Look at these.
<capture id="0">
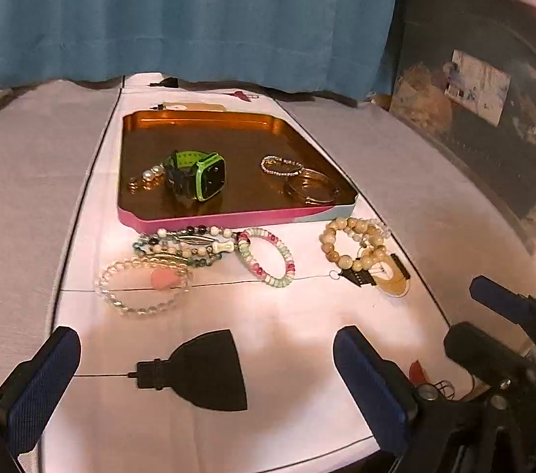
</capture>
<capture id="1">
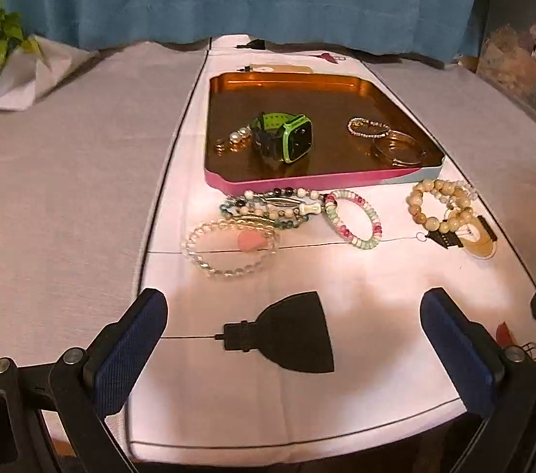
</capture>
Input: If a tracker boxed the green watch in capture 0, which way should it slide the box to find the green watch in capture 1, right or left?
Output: right
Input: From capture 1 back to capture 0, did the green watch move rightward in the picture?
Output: no
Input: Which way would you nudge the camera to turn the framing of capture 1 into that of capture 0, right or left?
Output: right
